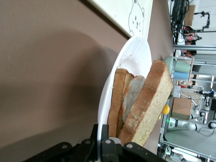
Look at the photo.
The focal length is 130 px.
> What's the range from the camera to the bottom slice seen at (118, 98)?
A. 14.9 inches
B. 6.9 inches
B.
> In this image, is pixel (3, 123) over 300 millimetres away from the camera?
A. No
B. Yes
A.
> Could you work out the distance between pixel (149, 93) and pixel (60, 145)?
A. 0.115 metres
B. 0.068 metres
A.
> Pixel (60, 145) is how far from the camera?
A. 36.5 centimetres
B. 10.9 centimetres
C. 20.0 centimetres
B.
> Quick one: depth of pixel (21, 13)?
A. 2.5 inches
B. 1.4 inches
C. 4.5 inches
C.
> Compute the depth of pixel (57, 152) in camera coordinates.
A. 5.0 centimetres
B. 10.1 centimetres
B.
